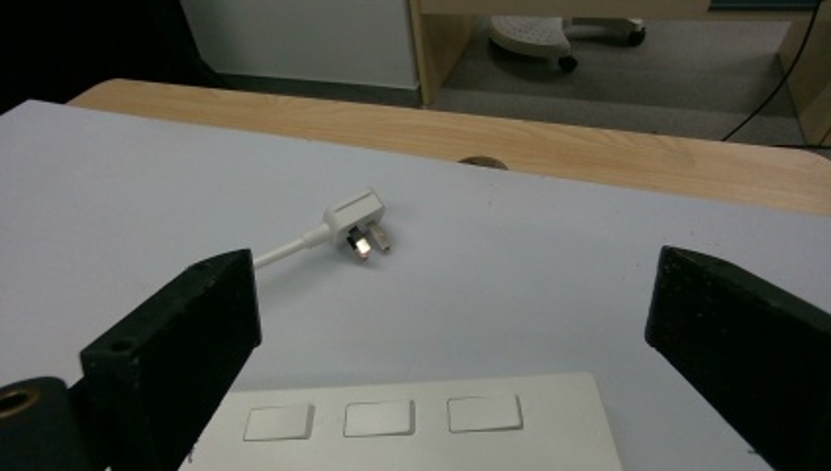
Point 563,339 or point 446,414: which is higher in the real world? point 446,414
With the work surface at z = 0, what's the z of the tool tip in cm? 11.9cm
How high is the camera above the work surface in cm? 20.7cm
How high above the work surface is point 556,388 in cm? 2.4cm
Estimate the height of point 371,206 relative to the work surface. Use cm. 3.1cm
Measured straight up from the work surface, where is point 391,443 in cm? 2.5cm
